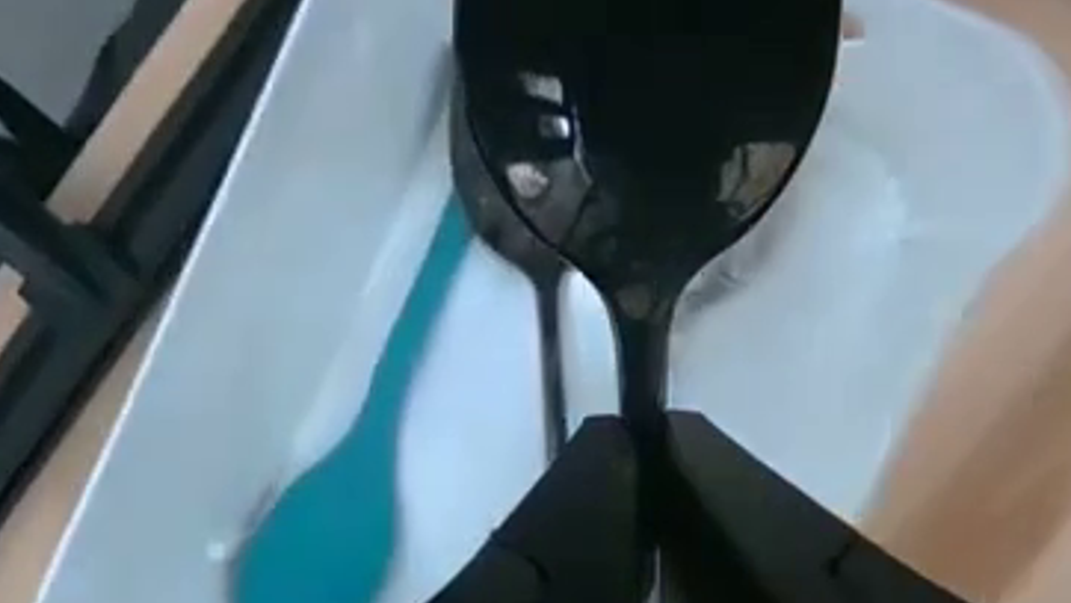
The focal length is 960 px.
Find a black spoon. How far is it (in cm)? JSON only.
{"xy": [649, 19], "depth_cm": 9.8}
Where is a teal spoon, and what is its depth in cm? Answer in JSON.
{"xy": [347, 477], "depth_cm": 25.6}
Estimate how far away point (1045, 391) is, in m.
0.239
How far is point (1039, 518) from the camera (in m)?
0.238
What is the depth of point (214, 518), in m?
0.231
